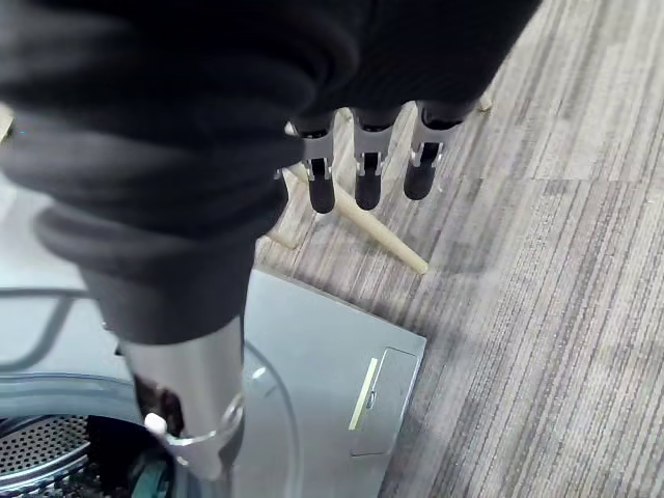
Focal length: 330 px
* **more remote of the spot at 110,238 and the spot at 303,447:** spot at 303,447
* **the spot at 369,81 z-depth (inches):** 3.1
* **proximity winner the spot at 249,311 vs the spot at 307,430:** spot at 249,311
* **camera depth of the spot at 311,382 (inches):** 12.9
* **camera-to-spot at 420,208 distance (inches):** 23.5
* **the spot at 249,311 to the spot at 303,447 straight line (inches):** 6.4
